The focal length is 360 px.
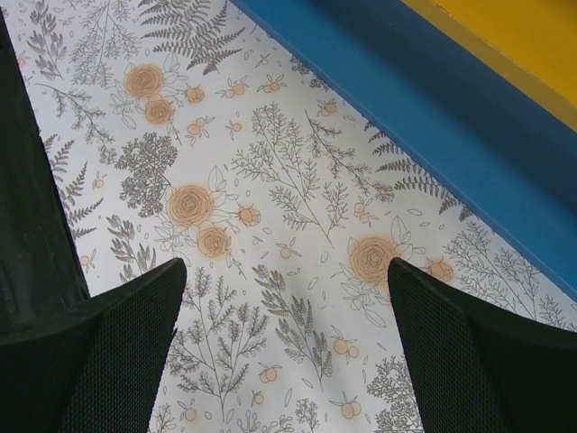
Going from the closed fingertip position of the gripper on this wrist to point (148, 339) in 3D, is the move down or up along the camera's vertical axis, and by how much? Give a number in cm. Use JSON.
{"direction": "down", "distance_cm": 1.8}

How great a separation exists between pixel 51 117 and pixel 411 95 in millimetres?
356

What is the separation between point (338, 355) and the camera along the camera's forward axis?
0.933 feet

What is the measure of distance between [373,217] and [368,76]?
0.140 m

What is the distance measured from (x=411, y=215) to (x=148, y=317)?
259mm

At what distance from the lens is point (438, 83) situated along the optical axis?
33.7cm

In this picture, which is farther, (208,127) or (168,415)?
(208,127)

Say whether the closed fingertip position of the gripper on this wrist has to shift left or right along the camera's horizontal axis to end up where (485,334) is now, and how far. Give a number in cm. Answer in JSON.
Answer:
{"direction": "right", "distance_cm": 4.3}

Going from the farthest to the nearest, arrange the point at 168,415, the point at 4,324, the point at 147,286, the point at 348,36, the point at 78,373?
the point at 348,36
the point at 4,324
the point at 168,415
the point at 147,286
the point at 78,373

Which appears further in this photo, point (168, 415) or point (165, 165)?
point (165, 165)

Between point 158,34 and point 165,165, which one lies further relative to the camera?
point 158,34

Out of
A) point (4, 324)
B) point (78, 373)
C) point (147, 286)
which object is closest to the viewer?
point (78, 373)

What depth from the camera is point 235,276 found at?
304 millimetres

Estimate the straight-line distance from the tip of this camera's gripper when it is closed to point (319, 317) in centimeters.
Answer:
15.9

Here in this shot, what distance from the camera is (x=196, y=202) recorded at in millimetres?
324

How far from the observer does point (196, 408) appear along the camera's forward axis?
277 millimetres

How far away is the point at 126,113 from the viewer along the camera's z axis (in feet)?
1.153

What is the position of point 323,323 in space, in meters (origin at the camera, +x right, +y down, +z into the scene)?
(0.028, 0.085, 0.292)

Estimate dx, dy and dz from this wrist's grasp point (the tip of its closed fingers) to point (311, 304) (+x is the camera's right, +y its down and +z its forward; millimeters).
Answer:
(20, 51, 147)

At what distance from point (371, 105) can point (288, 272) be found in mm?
176

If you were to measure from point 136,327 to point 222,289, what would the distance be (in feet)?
0.663

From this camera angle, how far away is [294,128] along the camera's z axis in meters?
0.342

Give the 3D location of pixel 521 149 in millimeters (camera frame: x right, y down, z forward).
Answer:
(210, -64, 316)

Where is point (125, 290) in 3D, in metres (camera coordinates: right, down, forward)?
(-0.049, 0.021, 0.105)

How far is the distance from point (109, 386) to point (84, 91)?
36.3cm

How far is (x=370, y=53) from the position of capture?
34.9cm

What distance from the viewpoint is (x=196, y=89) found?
35.7 centimetres
